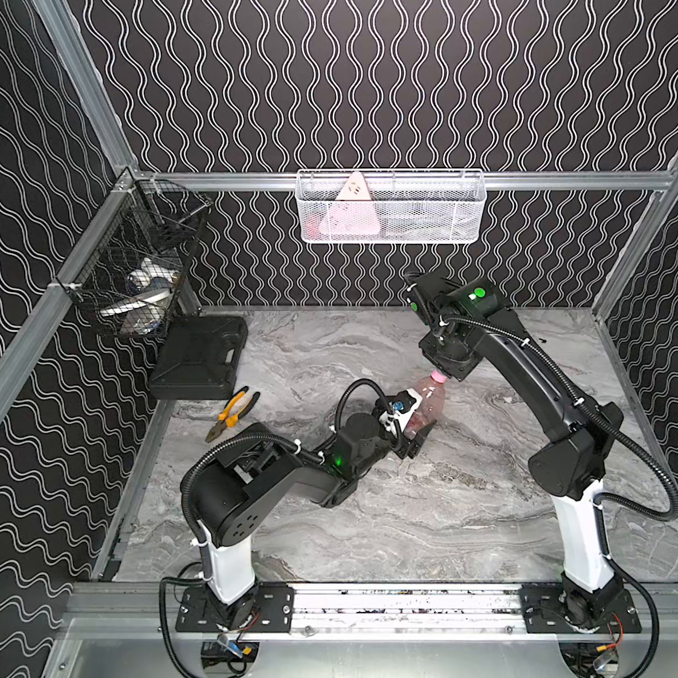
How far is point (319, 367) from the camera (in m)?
1.101
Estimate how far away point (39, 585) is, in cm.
70.2
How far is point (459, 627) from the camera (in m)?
0.752
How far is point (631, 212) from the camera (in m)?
1.027
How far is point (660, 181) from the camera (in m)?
0.949
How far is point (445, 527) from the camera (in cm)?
85.7
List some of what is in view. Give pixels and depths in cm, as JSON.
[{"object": "pink triangular card", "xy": [353, 212], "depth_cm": 89.9}, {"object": "aluminium frame post", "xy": [56, 15], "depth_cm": 70.9}, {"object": "black plastic tool case", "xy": [196, 356], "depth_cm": 105.8}, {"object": "black wire mesh basket", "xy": [128, 283], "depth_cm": 86.0}, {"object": "white items in mesh basket", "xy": [142, 309], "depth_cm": 75.1}]
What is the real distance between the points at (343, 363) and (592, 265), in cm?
71.9
